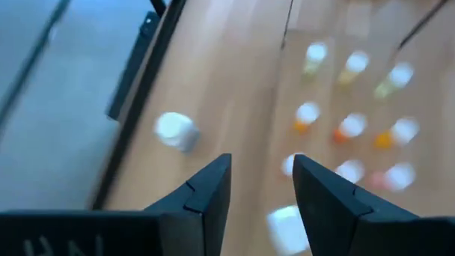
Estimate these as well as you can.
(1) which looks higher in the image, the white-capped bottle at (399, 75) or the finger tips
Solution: The white-capped bottle at (399, 75)
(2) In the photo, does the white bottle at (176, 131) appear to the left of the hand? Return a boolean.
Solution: True
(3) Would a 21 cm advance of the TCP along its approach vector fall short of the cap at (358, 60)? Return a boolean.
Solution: True
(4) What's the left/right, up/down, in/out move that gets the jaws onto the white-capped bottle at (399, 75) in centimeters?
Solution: 21 cm to the right, 0 cm up and 25 cm forward
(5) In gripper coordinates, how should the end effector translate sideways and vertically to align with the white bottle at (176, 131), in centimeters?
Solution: 10 cm to the left and 7 cm down
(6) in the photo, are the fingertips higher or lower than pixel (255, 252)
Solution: Higher
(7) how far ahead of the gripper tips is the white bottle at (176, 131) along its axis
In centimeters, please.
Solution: 23 cm
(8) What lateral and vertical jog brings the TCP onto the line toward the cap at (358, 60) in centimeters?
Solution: 17 cm to the right and 2 cm up
